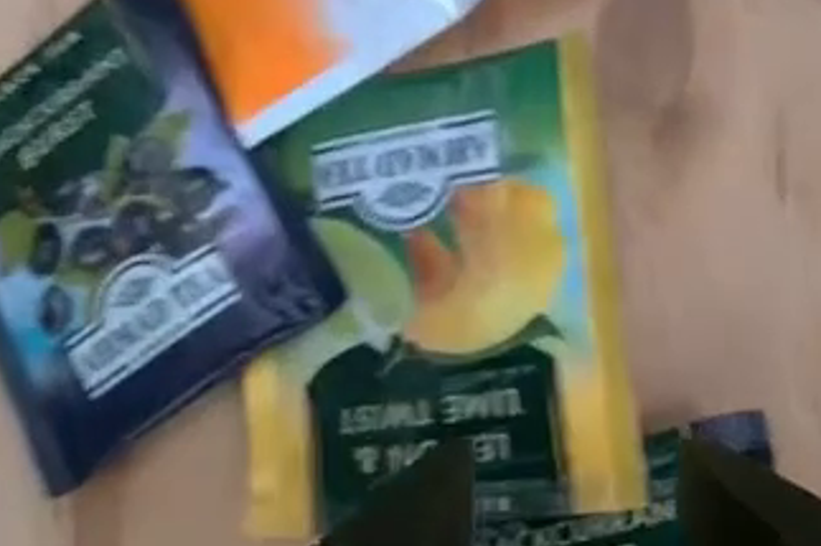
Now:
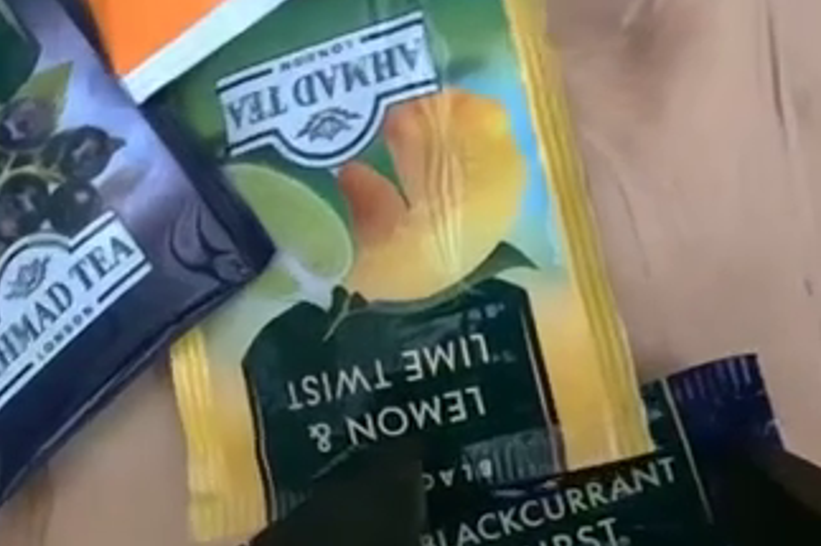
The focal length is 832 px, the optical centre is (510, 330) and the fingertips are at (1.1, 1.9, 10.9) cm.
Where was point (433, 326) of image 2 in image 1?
[472, 377]
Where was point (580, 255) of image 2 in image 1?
[604, 332]
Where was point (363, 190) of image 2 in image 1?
[426, 255]
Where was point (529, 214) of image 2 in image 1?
[565, 292]
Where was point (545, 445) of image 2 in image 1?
[554, 491]
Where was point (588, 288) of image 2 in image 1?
[607, 359]
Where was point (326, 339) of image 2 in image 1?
[381, 377]
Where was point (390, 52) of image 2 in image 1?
[462, 140]
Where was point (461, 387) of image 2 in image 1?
[490, 432]
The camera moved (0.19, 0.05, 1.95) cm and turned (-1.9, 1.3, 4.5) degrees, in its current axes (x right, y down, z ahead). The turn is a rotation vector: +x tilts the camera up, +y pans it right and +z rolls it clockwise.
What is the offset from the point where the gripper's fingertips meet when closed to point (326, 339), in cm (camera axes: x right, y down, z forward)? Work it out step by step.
Match in image 1: (381, 377)
Lens distortion: small
With the camera's turn undone = (381, 377) rotated by (1.9, -1.3, -4.5) degrees = (365, 360)
Shift in x = 365 - 326 = 39 px
Pixels from centre = 365 - 510 = -145 px
Depth = (focal length · move right - pixels from centre · move ahead) / shift = (832 · 0.19 - (-145) · 1.95) / 39 = (158.08 - (-282.75)) / 39 = 440.83 / 39 = 11.3 cm
Right of the camera = (x - centre x) · depth / focal length = (326 - 510) · 11.3 / 832 = -2.5 cm
Down from the camera = (y - centre y) · depth / focal length = (339 - 330) · 11.3 / 832 = 0.1 cm
From the fingertips = (right, down, depth) - fingertips = (-2.5, 0.1, 11.3) - (1.1, 1.9, 10.9) = (-3.6, -1.8, 0.4) cm
Would the fingertips close on that exact spot? maybe
